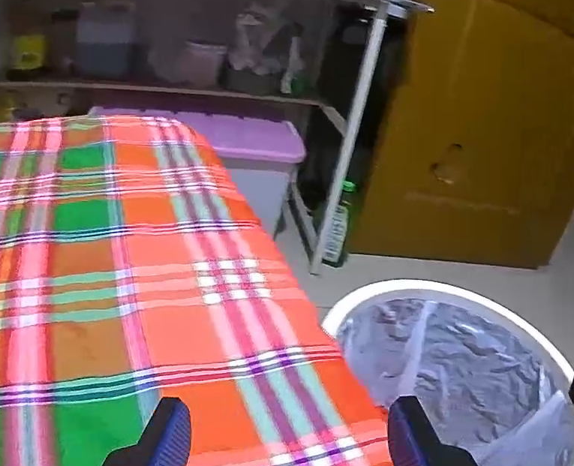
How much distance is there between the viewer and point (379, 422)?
223 mm

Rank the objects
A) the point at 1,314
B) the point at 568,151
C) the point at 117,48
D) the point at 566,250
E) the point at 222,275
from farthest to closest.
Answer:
the point at 566,250 → the point at 568,151 → the point at 117,48 → the point at 222,275 → the point at 1,314

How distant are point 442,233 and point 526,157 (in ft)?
1.186

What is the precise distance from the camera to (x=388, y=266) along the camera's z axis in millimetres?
1336

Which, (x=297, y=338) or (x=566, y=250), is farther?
(x=566, y=250)

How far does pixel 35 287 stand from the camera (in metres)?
0.252

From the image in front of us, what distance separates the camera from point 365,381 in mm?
437

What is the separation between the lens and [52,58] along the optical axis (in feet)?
3.545

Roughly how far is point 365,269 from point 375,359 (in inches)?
34.37

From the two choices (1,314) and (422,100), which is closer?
(1,314)

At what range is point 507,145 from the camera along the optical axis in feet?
4.042

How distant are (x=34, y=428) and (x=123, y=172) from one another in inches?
10.54

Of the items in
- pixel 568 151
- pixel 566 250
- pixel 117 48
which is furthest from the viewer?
pixel 566 250

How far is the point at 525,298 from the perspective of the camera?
53.35 inches

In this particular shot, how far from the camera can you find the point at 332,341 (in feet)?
0.898

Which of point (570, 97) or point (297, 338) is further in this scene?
point (570, 97)

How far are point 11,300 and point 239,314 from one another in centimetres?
14.1

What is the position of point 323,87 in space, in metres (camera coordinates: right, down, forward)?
(0.105, -0.425, 1.295)

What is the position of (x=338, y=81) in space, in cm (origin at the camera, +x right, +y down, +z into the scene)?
(14.1, -43.0, 125.0)

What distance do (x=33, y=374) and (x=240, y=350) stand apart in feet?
0.370

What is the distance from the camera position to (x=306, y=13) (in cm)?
122.4

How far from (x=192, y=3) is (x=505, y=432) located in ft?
4.099

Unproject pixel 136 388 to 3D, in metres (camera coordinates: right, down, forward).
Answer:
(-0.074, 0.075, 0.208)
